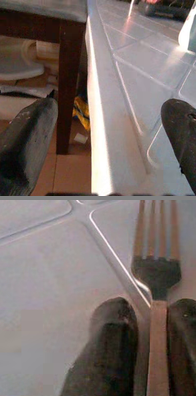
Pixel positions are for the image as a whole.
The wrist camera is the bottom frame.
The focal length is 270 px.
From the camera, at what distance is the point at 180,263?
4.93 inches

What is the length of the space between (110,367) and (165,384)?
24mm

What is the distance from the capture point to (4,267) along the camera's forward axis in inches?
5.17

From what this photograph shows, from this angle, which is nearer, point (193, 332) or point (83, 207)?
point (193, 332)

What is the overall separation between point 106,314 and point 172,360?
0.025 meters

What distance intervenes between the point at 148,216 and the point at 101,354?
101mm

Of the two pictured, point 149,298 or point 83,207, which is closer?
point 149,298

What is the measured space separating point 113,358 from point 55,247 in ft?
0.280

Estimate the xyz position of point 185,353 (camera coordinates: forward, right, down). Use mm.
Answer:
(66, 22, 14)

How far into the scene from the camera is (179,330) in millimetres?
74

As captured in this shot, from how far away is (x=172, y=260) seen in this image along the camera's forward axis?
126 mm

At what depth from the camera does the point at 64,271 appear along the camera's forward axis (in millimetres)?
127

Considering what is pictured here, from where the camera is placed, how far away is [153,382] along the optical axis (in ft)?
0.262

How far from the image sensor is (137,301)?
0.115 m

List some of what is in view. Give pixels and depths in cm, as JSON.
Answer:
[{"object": "steel fork", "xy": [156, 274], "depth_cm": 12.1}]

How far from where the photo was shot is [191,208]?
0.151 metres

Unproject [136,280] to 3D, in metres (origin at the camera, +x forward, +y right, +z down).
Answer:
(0.120, 0.018, -0.008)

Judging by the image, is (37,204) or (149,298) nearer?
(149,298)
